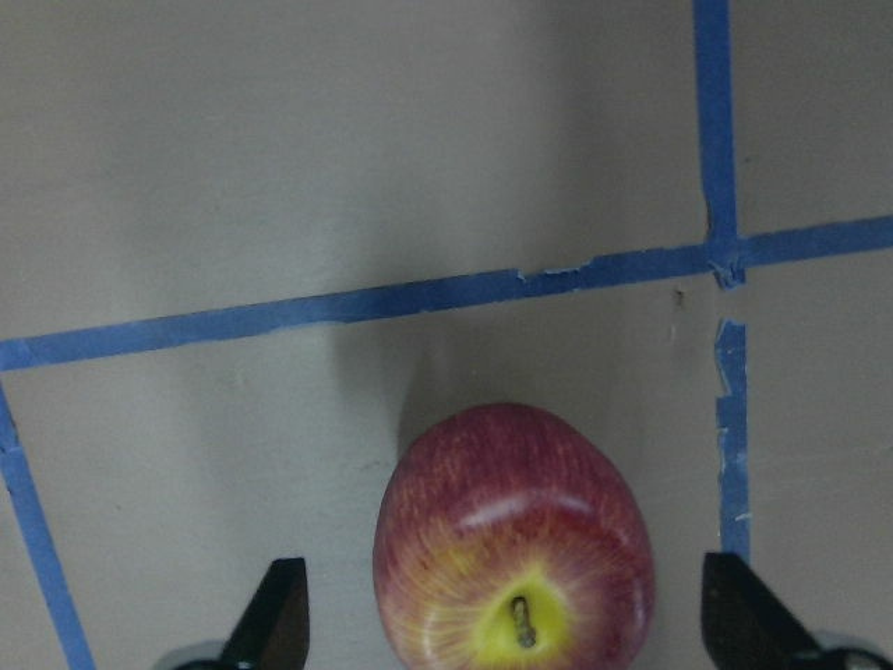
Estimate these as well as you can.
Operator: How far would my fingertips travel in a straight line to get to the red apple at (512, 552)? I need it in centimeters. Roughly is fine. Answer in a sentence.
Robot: Distance is 1 cm.
